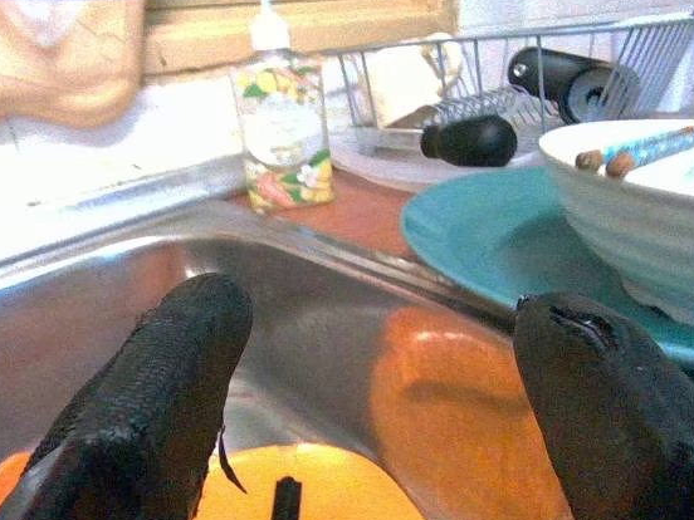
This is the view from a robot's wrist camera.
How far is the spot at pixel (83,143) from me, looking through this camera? That's 43.2 centimeters.
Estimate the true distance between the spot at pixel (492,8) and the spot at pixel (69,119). I'd say 61.2 centimeters.
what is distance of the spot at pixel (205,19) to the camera Approximately 51.2 centimeters.
